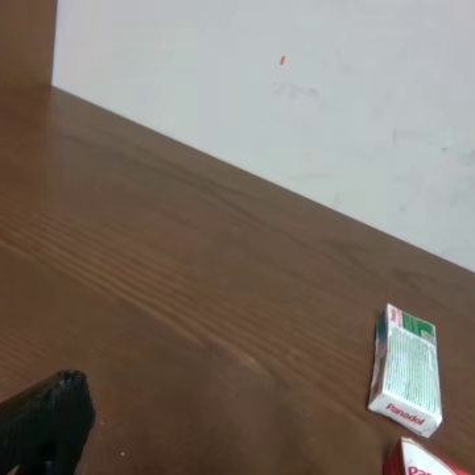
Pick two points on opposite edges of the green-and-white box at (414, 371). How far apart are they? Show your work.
Physical size ~ 5.2 cm
Edge pixels: (375, 367), (438, 374)
Apparent size = sqrt((438 - 375)**2 + (374 - 367)**2) = 63 px
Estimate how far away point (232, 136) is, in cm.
63.4
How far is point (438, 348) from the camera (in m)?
0.43
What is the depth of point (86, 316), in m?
0.32
